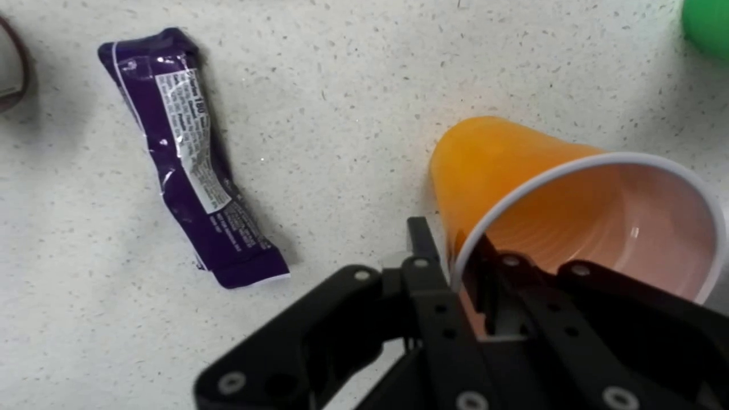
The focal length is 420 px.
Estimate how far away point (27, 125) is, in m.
0.221
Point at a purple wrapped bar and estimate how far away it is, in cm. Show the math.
Pixel: (176, 154)
Opposite edges: (142, 38), (252, 283)
Span in pixels = √((252 − 142)² + (283 − 38)²) = 269 px
Actual span ≈ 14.0 cm
Depth = focal length × actual span ÷ span in pixels = 420 × 14.0 ÷ 269 = 21.9 cm
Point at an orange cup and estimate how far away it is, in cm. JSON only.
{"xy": [484, 165], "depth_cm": 15.5}
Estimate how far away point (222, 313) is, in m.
0.283
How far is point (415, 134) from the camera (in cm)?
23.7
